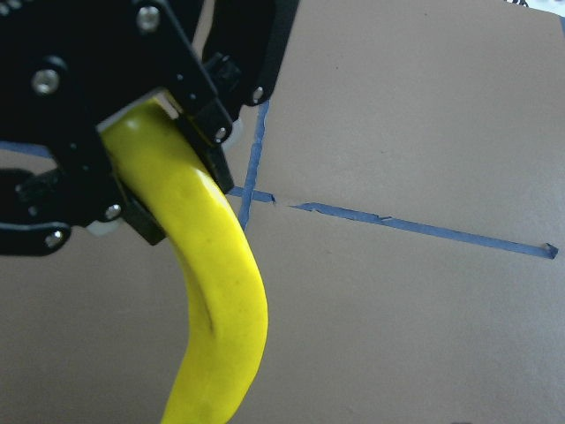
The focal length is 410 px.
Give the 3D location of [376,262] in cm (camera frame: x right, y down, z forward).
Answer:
(8.2, 4.6, 36.2)

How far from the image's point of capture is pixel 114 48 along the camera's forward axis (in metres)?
0.095

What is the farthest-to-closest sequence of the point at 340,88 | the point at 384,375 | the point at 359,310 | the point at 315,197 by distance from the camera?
the point at 340,88 → the point at 315,197 → the point at 359,310 → the point at 384,375

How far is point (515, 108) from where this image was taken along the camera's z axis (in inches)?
19.11

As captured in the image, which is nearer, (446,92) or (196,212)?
(196,212)

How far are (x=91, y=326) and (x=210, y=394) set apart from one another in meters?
0.181

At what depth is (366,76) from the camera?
1.531 feet

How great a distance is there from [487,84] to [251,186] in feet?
1.085

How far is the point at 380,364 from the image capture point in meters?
0.322

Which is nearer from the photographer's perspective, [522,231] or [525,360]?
[525,360]

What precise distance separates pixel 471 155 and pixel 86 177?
420mm

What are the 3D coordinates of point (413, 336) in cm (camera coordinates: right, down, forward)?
(10.7, 10.4, 33.7)

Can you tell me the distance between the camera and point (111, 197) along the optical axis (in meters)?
0.119

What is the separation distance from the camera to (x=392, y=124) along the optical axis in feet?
1.442

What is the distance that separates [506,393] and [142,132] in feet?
1.135

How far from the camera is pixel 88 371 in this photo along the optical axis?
285 millimetres

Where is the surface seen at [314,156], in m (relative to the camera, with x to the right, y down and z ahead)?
(0.031, -0.053, 0.403)

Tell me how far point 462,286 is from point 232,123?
0.308m

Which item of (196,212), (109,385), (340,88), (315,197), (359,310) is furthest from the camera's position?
(340,88)

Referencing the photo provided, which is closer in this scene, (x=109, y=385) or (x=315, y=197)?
(x=109, y=385)

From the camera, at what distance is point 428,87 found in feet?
1.561

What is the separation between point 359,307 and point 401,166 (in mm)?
157

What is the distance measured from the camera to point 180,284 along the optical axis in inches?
12.73
